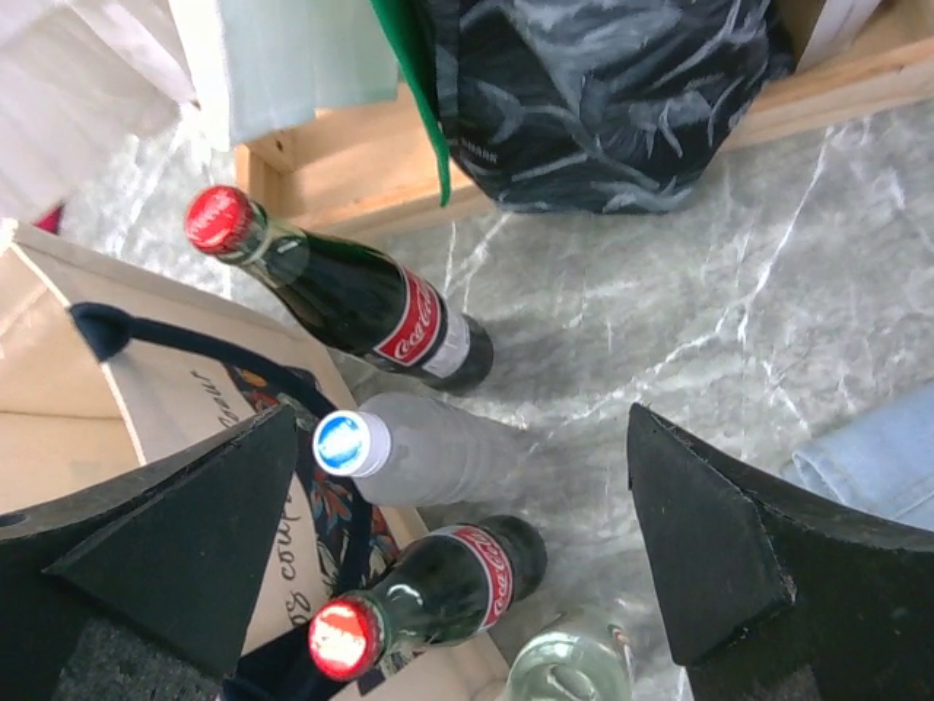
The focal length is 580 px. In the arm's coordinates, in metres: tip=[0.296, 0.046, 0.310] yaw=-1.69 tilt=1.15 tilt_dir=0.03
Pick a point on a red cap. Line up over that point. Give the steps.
Red cap: at (219, 218)
Where the gripper would land: (607, 465)
Error right in the image ≈ -0.102 m
Error up in the image ≈ 0.080 m
Image right, in the arm's axes = (cos(yaw), sin(yaw)) = (cos(-1.69), sin(-1.69)) = (-0.119, -0.993)
Image up, in the arm's axes = (-sin(yaw), cos(yaw)) = (0.993, -0.119)
Move = error right · image right + error up · image up = -0.102 · (-0.119, -0.993) + 0.080 · (0.993, -0.119) = (0.092, 0.092) m
Goal = tip + move = (0.296, 0.046) + (0.092, 0.092) = (0.388, 0.138) m
Distance to move = √(0.092² + 0.092²) = 0.130 m
Lined up before moving (within 0.02 m)? 0.130 ≥ 0.02, so no
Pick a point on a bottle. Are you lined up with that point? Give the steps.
Bottle: at (368, 307)
Where the gripper would land: (607, 465)
Error right in the image ≈ -0.091 m
Error up in the image ≈ 0.073 m
Image right, in the arm's axes = (cos(yaw), sin(yaw)) = (cos(-1.69), sin(-1.69)) = (-0.119, -0.993)
Image up, in the arm's axes = (-sin(yaw), cos(yaw)) = (0.993, -0.119)
Move = error right · image right + error up · image up = -0.091 · (-0.119, -0.993) + 0.073 · (0.993, -0.119) = (0.083, 0.082) m
Goal = tip + move = (0.296, 0.046) + (0.083, 0.082) = (0.379, 0.128) m
Distance to move = √(0.083² + 0.082²) = 0.117 m
Lined up (within 0.02 m)? 0.117 ≥ 0.02, so no
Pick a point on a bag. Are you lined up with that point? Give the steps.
Bag: at (95, 409)
Where the gripper would land: (607, 465)
Error right in the image ≈ -0.340 m
Error up in the image ≈ 0.037 m
Image right, in the arm's axes = (cos(yaw), sin(yaw)) = (cos(-1.69), sin(-1.69)) = (-0.119, -0.993)
Image up, in the arm's axes = (-sin(yaw), cos(yaw)) = (0.993, -0.119)
Move = error right · image right + error up · image up = -0.340 · (-0.119, -0.993) + 0.037 · (0.993, -0.119) = (0.077, 0.333) m
Goal = tip + move = (0.296, 0.046) + (0.077, 0.333) = (0.373, 0.379) m
Distance to move = √(0.077² + 0.333²) = 0.342 m
Lined up (within 0.02 m)? 0.342 ≥ 0.02, so no
